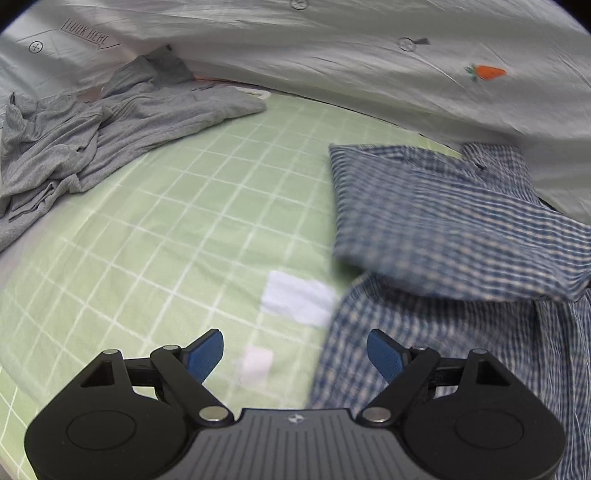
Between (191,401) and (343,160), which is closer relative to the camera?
(191,401)

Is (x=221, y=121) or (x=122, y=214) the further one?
(x=221, y=121)

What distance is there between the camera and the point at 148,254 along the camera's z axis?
0.756 ft

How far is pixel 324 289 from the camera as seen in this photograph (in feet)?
0.768

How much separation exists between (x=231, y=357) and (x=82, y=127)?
0.405 meters

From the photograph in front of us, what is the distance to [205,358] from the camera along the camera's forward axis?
0.116 meters

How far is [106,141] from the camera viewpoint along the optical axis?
312mm

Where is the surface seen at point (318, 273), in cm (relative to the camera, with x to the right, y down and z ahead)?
(2.1, 0.3, 24.2)

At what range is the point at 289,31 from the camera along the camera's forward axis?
33.3 cm

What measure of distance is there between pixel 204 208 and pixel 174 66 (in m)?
0.406

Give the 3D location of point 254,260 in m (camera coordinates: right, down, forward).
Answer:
(-0.035, -0.009, 0.241)

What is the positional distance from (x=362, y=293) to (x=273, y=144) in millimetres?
232

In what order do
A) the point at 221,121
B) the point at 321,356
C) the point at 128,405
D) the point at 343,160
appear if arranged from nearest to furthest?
the point at 128,405 → the point at 321,356 → the point at 343,160 → the point at 221,121

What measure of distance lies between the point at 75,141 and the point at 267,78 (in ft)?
1.128

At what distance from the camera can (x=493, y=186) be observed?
0.344 meters

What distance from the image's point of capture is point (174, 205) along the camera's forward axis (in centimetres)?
26.4

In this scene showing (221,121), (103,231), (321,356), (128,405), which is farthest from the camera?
(221,121)

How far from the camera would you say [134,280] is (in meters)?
0.215

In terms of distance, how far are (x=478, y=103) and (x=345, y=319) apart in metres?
0.436

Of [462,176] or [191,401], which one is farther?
[462,176]

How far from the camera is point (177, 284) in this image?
21.9cm

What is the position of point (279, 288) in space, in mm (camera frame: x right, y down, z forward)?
(-13, 16, 229)

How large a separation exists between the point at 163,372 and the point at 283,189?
0.811 feet
